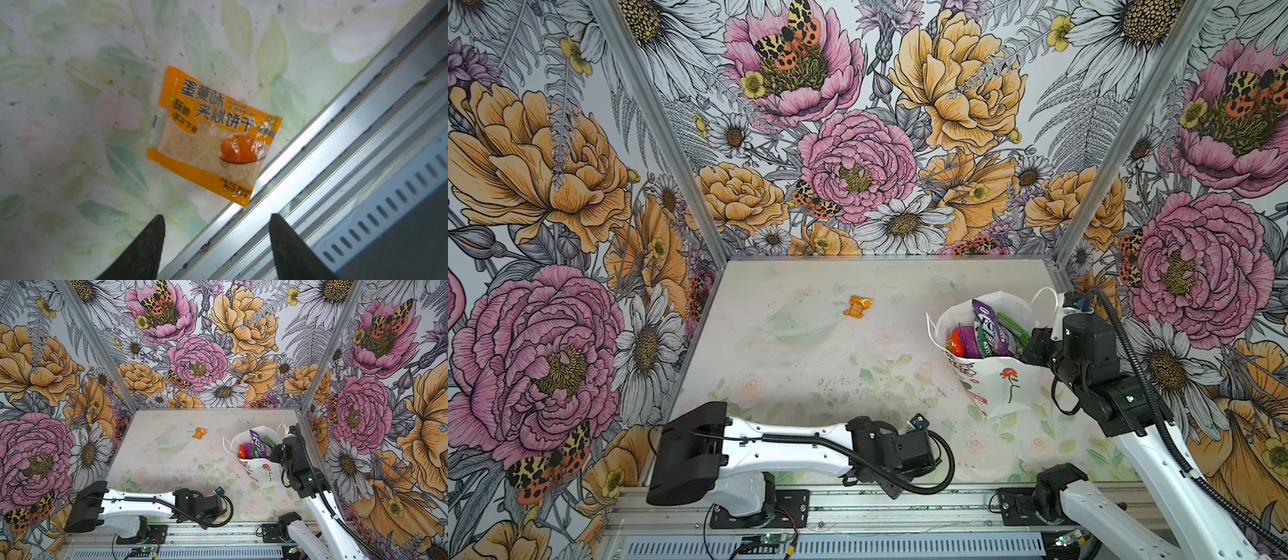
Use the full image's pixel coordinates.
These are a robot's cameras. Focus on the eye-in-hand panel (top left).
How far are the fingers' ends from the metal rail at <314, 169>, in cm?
About 10.0 cm
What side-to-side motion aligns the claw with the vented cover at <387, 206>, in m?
Right 0.156 m
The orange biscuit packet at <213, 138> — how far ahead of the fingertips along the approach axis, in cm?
About 4.7 cm
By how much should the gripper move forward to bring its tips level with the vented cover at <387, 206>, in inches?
About 1.5 in
